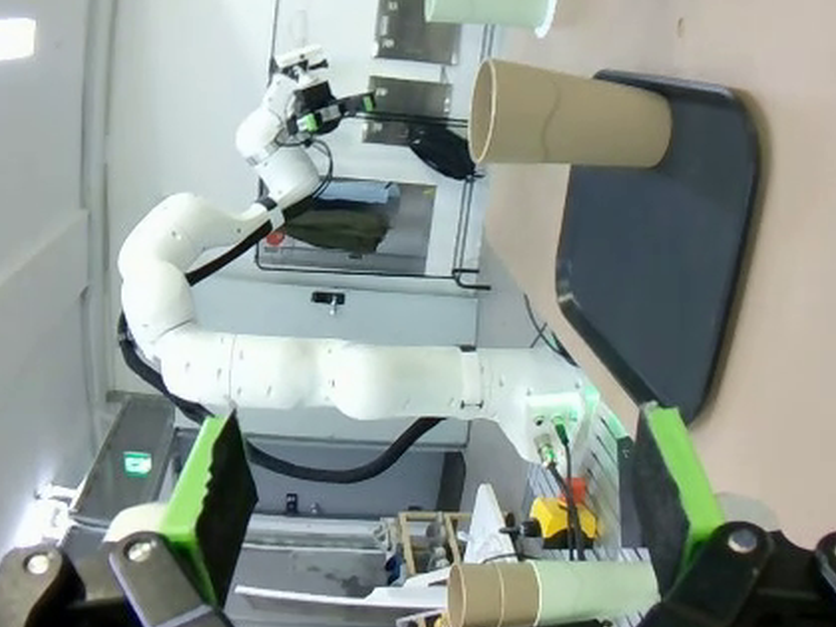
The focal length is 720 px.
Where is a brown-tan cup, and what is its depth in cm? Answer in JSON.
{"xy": [534, 116], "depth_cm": 54.7}
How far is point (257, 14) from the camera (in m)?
4.090
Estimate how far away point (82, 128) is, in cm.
391.1
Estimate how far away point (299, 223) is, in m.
4.249
